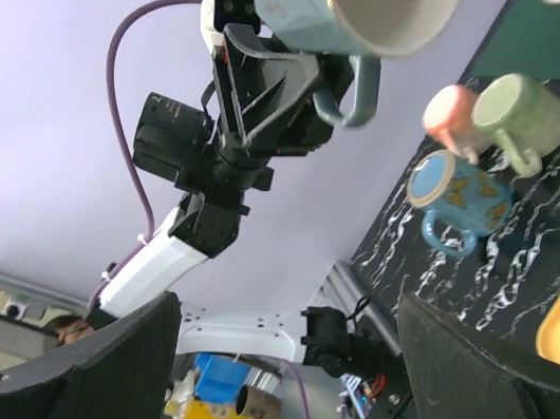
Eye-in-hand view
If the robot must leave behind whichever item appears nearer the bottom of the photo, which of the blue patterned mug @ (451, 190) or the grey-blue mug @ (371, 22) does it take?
the grey-blue mug
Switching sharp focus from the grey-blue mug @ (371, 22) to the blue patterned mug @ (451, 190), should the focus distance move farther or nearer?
farther
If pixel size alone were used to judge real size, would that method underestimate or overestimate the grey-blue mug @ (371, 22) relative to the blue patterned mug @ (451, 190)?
overestimate
